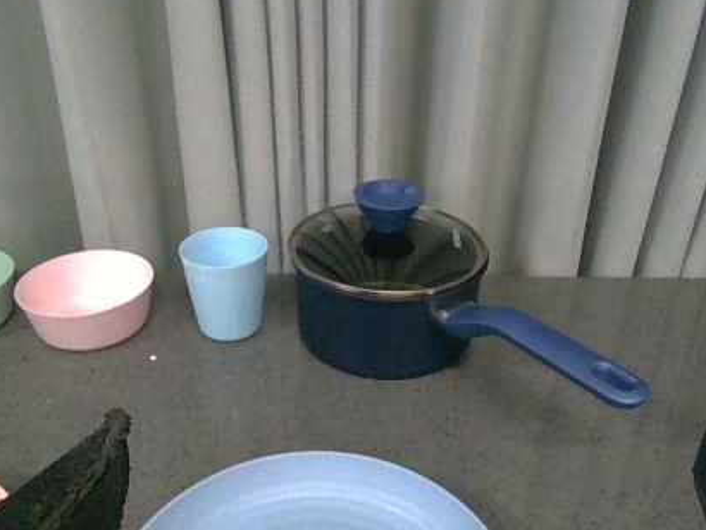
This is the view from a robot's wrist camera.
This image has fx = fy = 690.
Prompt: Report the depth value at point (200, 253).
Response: approximately 63.6 centimeters

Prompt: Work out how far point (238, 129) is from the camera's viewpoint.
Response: approximately 65.6 centimeters

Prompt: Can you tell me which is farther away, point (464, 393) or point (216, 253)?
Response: point (216, 253)

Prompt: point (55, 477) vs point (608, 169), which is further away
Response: point (608, 169)

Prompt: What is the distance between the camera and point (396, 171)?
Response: approximately 69.3 centimeters

